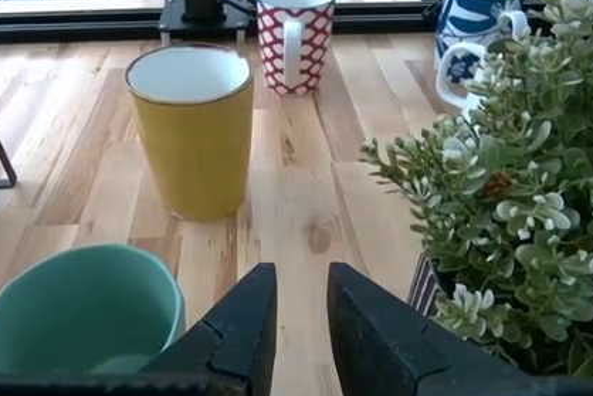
Would the teal mug @ (84, 318) lead if the teal mug @ (84, 318) and the handle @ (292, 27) got reeled in toward the camera together?
yes
After exchanging the two side halves of this picture, would the right half contain the yellow-patterned mug @ (187, 78)?
yes
Moving at the same steady speed straight from the camera, which could the gripper reach last, the teal mug @ (84, 318) or the handle?
the handle
If the teal mug @ (84, 318) were shoved sideways into the handle, which side of the teal mug @ (84, 318) would take the hit, right or left, as the camera sees it?
right
Would the yellow-patterned mug @ (187, 78) have to shift left in the image to move horizontally toward the handle?
no
